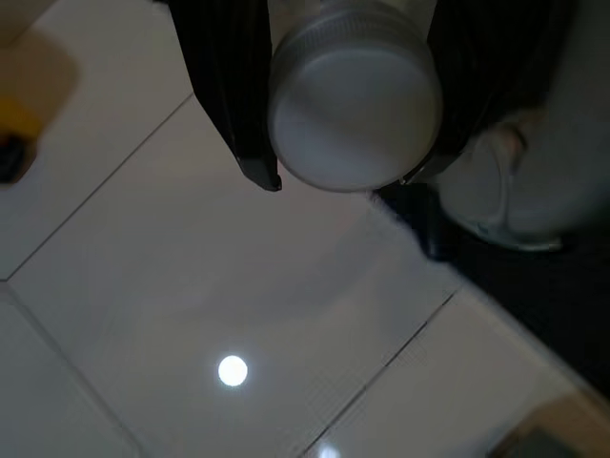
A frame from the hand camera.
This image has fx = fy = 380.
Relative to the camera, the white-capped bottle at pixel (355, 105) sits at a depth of 0.07 m.
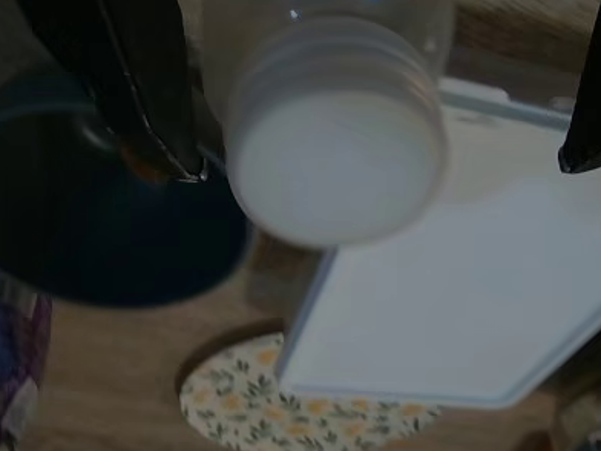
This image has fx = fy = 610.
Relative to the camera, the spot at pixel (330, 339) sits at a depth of 0.28 m.
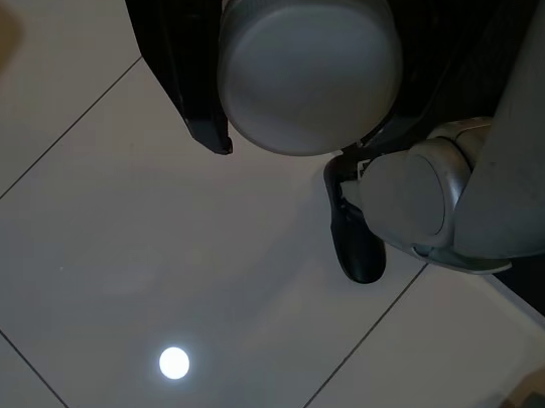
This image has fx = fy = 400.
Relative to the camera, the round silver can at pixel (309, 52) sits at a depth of 0.07 m.
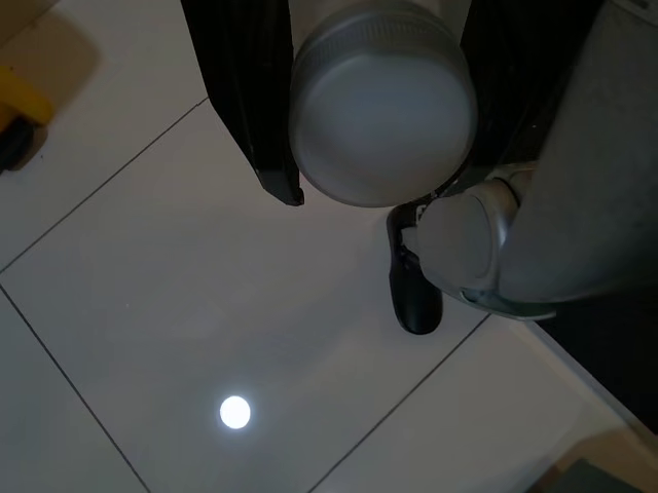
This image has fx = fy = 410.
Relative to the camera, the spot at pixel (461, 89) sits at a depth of 0.07 m.
